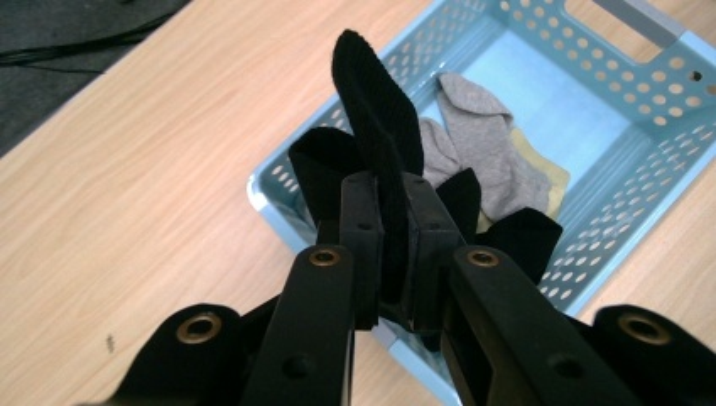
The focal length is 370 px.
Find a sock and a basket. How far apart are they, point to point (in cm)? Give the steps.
Sock: pixel (478, 119), depth ~ 32.3 cm
Basket: pixel (615, 115), depth ~ 32.8 cm
Offset across the image ~ 12.6 cm
Depth offset = 32.8 - 32.3 = 0.5 cm
Total distance = sqrt(offset across the image**2 + depth offset**2) = sqrt(12.6**2 + 0.5**2) = 12.6 cm
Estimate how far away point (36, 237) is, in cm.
34.1
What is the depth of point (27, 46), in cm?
112.2
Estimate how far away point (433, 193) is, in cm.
10.3
